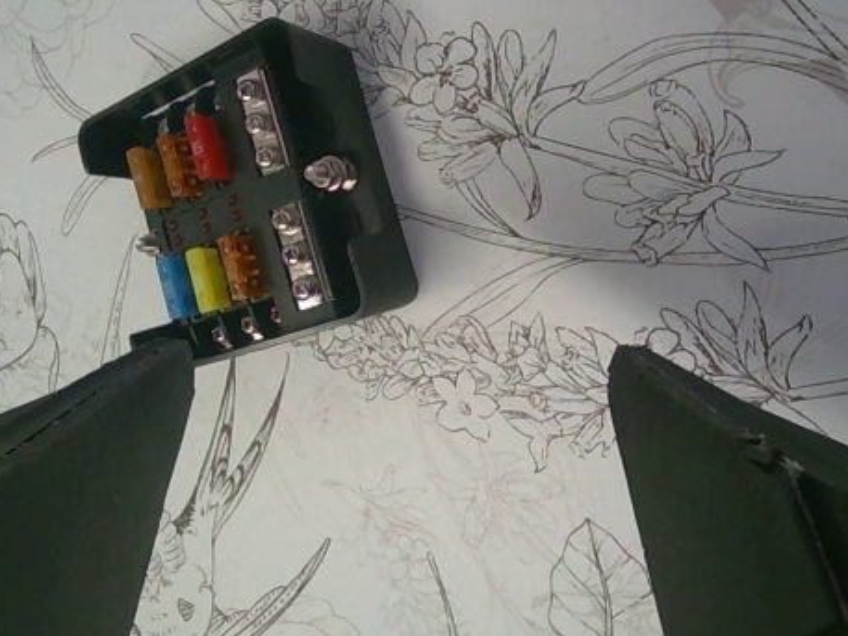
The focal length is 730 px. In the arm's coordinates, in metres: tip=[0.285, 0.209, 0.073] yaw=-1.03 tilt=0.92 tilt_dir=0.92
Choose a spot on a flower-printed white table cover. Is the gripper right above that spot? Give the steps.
Flower-printed white table cover: at (678, 62)
Where the gripper would land: (493, 324)
Error right in the picture: about 0.051 m
Error up in the picture: about 0.069 m
Picture right, in the arm's axes = (cos(yaw), sin(yaw)) = (cos(-1.03), sin(-1.03)) = (0.515, -0.857)
Picture up, in the arm's axes = (-sin(yaw), cos(yaw)) = (0.857, 0.515)
Move = error right * picture right + error up * picture up = 0.051 * (0.515, -0.857) + 0.069 * (0.857, 0.515) = (0.085, -0.008) m
Goal = tip + move = (0.285, 0.209) + (0.085, -0.008) = (0.370, 0.201) m
Length of the move = sqrt(0.085^2 + (-0.008)^2) = 0.085 m
Lined up (within 0.02 m)? 0.085 >= 0.02, so no
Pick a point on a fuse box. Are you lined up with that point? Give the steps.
Fuse box: at (249, 154)
Where the gripper would land: (493, 324)
Error right in the picture: about -0.066 m
Error up in the picture: about 0.049 m
Picture right, in the arm's axes = (cos(yaw), sin(yaw)) = (cos(-1.03), sin(-1.03)) = (0.515, -0.857)
Picture up, in the arm's axes = (-sin(yaw), cos(yaw)) = (0.857, 0.515)
Move = error right * picture right + error up * picture up = -0.066 * (0.515, -0.857) + 0.049 * (0.857, 0.515) = (0.008, 0.082) m
Goal = tip + move = (0.285, 0.209) + (0.008, 0.082) = (0.293, 0.291) m
Length of the move = sqrt(0.008^2 + 0.082^2) = 0.082 m
Lined up (within 0.02 m)? 0.082 >= 0.02, so no
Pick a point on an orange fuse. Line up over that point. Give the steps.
Orange fuse: at (141, 160)
Where the gripper would land: (493, 324)
Error right in the picture: about -0.100 m
Error up in the picture: about 0.049 m
Picture right, in the arm's axes = (cos(yaw), sin(yaw)) = (cos(-1.03), sin(-1.03)) = (0.515, -0.857)
Picture up, in the arm's axes = (-sin(yaw), cos(yaw)) = (0.857, 0.515)
Move = error right * picture right + error up * picture up = -0.100 * (0.515, -0.857) + 0.049 * (0.857, 0.515) = (-0.010, 0.111) m
Goal = tip + move = (0.285, 0.209) + (-0.010, 0.111) = (0.275, 0.320) m
Length of the move = sqrt((-0.010)^2 + 0.111^2) = 0.111 m
Lined up before moving (within 0.02 m)? 0.111 >= 0.02, so no
